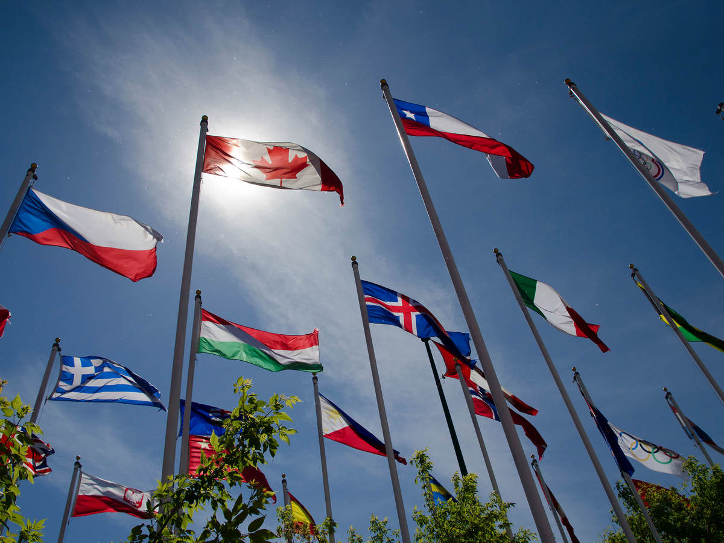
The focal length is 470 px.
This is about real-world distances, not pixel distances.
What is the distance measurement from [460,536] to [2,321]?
36.1 feet

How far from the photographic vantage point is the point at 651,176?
12.2 meters

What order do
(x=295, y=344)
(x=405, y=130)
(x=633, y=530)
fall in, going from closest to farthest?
(x=405, y=130) → (x=295, y=344) → (x=633, y=530)

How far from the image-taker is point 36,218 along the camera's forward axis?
10133mm

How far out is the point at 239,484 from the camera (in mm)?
4020

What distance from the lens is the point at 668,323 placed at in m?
17.4

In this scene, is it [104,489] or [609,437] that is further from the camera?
[609,437]

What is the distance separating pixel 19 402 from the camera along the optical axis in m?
4.07

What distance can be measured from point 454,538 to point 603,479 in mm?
8704

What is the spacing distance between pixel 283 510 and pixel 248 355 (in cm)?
558

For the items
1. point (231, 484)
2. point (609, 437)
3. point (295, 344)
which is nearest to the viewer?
point (231, 484)

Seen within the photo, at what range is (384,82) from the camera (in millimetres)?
11883

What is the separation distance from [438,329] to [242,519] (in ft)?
41.6

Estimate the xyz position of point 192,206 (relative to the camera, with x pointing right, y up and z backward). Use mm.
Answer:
(-3558, 1359, -9812)

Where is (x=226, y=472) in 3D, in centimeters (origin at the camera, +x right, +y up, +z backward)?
(-117, -173, -403)

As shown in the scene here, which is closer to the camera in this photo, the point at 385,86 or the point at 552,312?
the point at 385,86

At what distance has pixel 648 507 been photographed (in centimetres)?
2948

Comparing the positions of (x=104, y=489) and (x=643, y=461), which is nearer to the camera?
(x=104, y=489)

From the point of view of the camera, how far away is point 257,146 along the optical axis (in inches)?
472

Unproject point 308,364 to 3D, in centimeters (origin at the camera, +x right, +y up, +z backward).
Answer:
(-168, -291, -1474)

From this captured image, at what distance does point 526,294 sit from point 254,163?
11.2 metres

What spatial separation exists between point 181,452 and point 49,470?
5422mm

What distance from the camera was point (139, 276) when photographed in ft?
34.4
